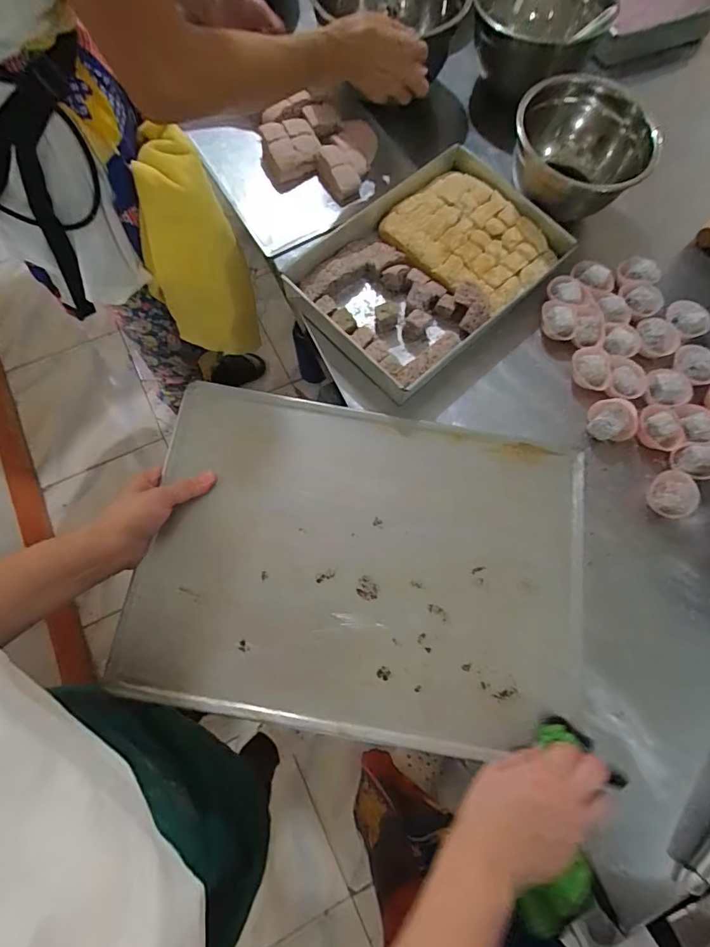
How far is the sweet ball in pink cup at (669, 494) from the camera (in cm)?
50.0
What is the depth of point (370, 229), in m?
0.557
